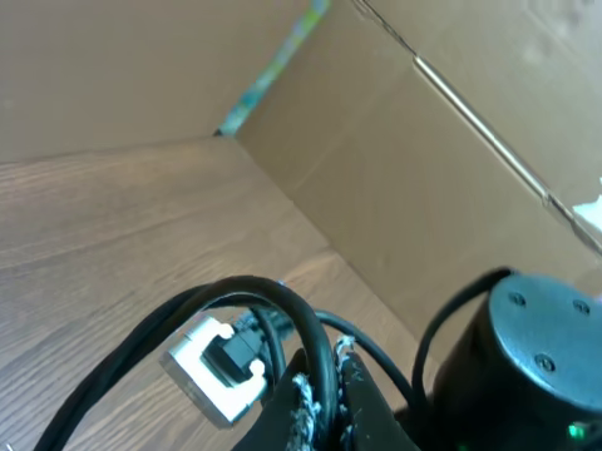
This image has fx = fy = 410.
Along the viewing direction, how far away is the point at (301, 134)? Spell it out.
Nine hundred seventy-eight millimetres.

Along the viewing direction, how far away is the cardboard wall at (435, 188)? Spell it out.
Eight hundred fifty-nine millimetres.

Along the viewing direction, how far away is the point at (181, 35)? Spell it out.
Six hundred sixty-three millimetres.

